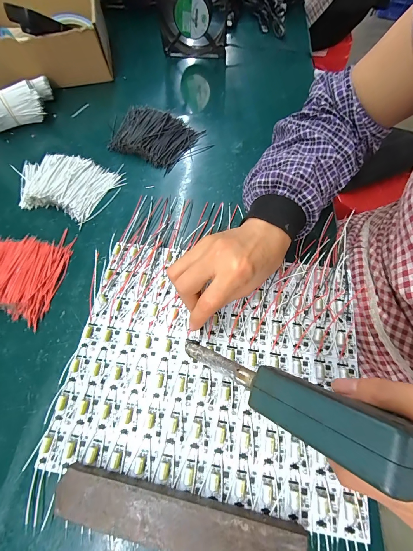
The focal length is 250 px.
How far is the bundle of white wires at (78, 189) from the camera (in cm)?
36.5
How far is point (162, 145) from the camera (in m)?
0.389
